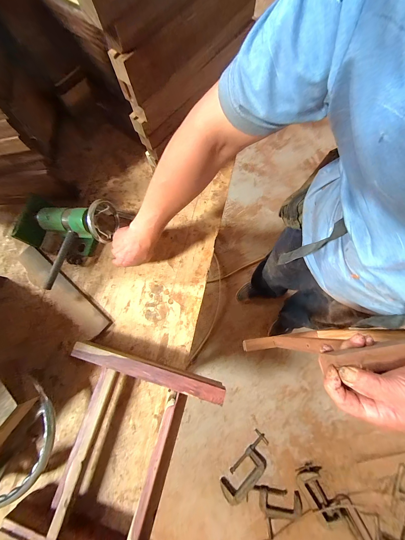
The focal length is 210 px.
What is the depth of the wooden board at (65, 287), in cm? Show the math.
Edge pixels: (21, 251), (101, 332)
Real size ≈ 28.9 cm
Apparent size = √((101 - 21)² + (332 - 251)²) = 114 px
Depth = focal length × real size / apparent size = 210 × 28.9 / 114 = 53.2 cm
